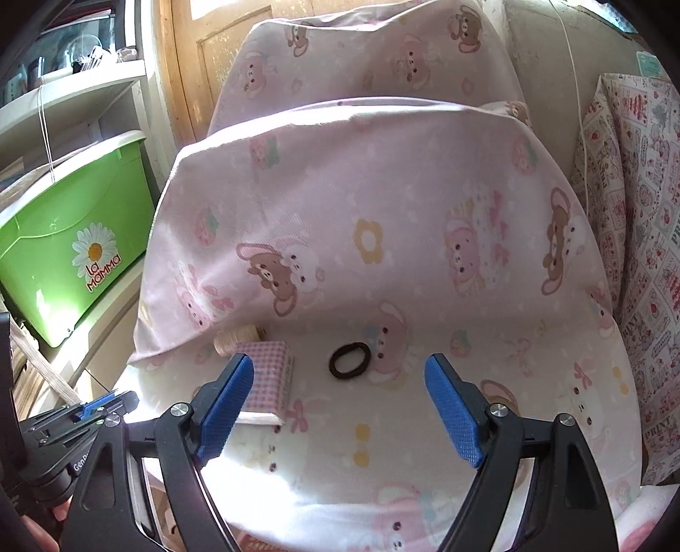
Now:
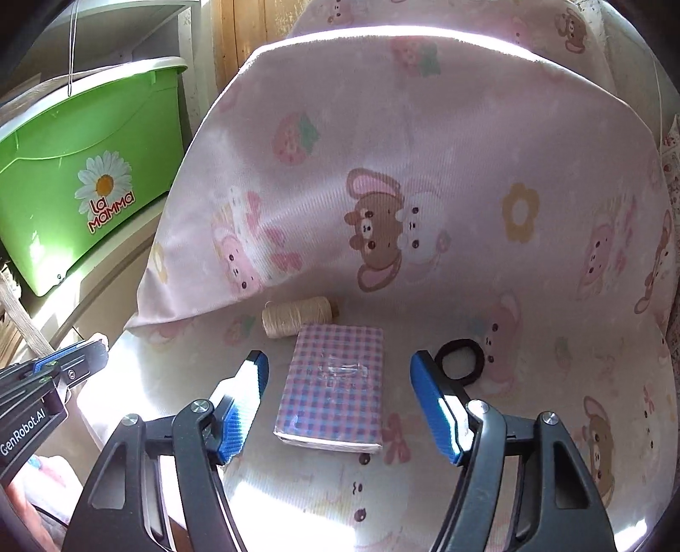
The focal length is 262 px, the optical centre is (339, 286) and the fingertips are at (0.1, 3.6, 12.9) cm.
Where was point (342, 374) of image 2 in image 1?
[258, 373]
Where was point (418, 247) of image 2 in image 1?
[305, 281]
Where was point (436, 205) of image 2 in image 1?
[306, 250]
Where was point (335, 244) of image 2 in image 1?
[252, 287]
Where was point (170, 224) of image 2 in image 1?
[148, 287]
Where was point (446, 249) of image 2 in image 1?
[323, 279]
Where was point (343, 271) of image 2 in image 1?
[264, 304]
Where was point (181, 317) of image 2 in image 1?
[165, 350]
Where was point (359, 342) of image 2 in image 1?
[267, 351]
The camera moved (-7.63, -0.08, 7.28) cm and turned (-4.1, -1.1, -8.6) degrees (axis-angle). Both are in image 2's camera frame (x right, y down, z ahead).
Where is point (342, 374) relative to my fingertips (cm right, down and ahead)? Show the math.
Match in image 1: (258, 373)
Lens distortion: too large to triangulate
Estimated depth ≈ 13.4 cm
Right of the camera ≈ 0.1 cm
Down from the camera ≈ 4.7 cm
Offset = (right, down, depth) - fingertips = (0.1, 4.7, 13.4) - (0.1, 3.6, 12.9) = (0.0, 1.1, 0.5) cm
Would the fingertips close on that exact spot? maybe
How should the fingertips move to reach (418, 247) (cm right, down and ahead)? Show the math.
Match in image 1: (305, 281)
Lens distortion: small
Without the rotation = (305, 281) rotated by (4.1, 1.1, 8.6) degrees = (312, 258)
Disparity in x = 312 - 418 = -106 px
Pixels from centre = 312 - 339 = -27 px
Depth = (focal length × move right - pixels from centre × move ahead) / disparity = (262 × (-7.63) - (-27) × 7.28) / (-106) = (-1999.06 - (-196.56)) / (-106) = -1802.5 / (-106) = 17.0 cm
Right of the camera ≈ 5.3 cm
Down from the camera ≈ -2.6 cm
Offset = (right, down, depth) - fingertips = (5.3, -2.6, 17.0) - (0.1, 3.6, 12.9) = (5.2, -6.2, 4.1) cm
Would the fingertips close on that exact spot? no
